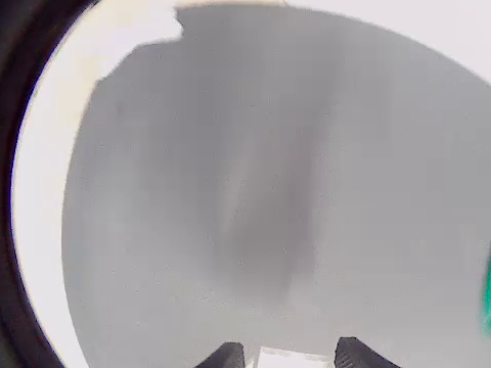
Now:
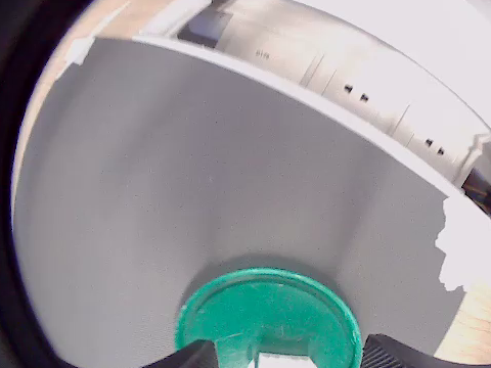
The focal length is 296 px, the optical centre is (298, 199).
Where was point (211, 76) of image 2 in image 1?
[439, 62]
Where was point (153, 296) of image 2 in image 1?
[467, 267]
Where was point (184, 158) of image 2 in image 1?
[463, 138]
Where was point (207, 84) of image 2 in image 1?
[442, 70]
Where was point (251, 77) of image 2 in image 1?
[463, 66]
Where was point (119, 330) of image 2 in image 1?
[427, 331]
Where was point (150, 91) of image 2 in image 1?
[395, 71]
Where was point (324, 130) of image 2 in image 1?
out of view
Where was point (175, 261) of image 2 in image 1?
[480, 225]
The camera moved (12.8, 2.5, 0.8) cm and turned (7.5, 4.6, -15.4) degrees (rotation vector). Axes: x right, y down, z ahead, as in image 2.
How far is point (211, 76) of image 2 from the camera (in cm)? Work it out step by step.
Same point in image 1: (439, 62)
Lens distortion: too large to triangulate
Depth ≈ 12.7 cm
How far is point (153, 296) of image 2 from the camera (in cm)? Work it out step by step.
Same point in image 1: (467, 267)
Lens distortion: too large to triangulate
Depth ≈ 10.7 cm
